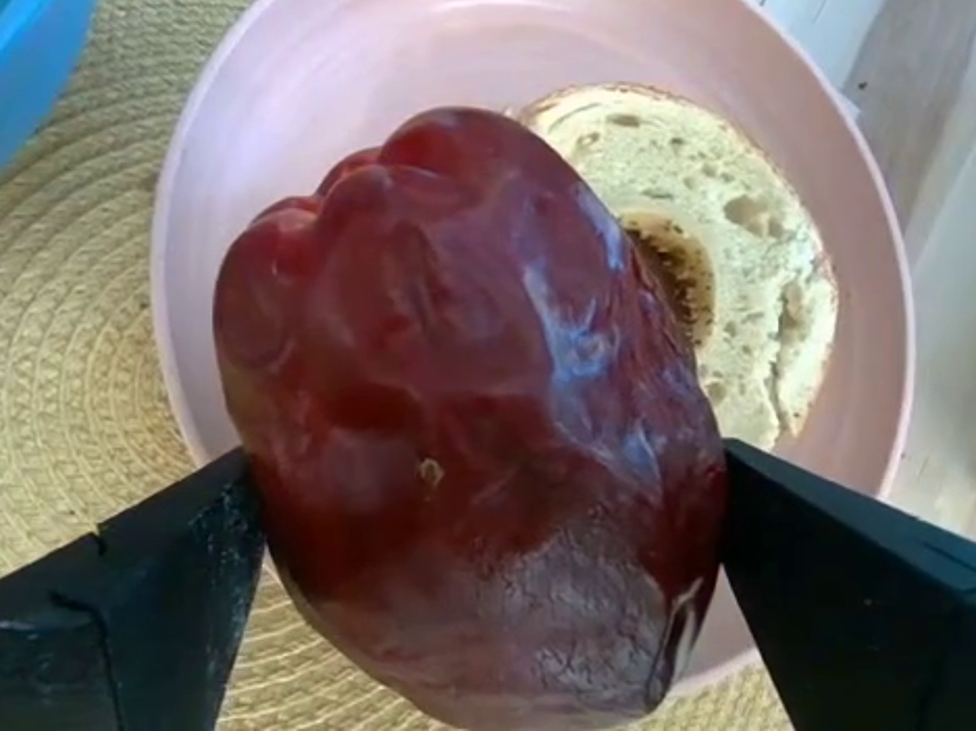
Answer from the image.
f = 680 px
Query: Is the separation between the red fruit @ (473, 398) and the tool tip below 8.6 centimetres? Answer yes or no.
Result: yes
